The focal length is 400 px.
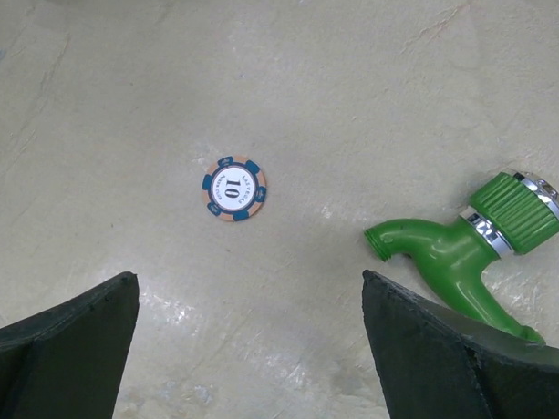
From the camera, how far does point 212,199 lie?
24.3 cm

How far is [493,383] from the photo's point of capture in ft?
0.226

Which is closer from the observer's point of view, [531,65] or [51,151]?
[531,65]

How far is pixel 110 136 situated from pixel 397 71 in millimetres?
186

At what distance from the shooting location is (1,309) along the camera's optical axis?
0.261 meters

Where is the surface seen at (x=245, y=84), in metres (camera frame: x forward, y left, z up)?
(0.248, 0.022, 0.079)

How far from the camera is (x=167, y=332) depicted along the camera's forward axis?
243mm

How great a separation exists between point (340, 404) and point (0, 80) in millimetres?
319

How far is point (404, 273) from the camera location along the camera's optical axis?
22.6cm

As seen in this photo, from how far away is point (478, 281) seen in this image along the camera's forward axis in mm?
201

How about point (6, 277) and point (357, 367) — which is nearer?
point (357, 367)

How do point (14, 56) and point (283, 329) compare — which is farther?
point (14, 56)

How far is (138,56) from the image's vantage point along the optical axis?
0.260 meters

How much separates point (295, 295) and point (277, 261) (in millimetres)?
22

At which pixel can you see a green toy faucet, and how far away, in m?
(470, 250), 0.198 m

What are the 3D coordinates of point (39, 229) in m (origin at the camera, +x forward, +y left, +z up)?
(0.261, 0.166, -0.014)

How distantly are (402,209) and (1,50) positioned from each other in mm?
302

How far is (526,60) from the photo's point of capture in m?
0.227
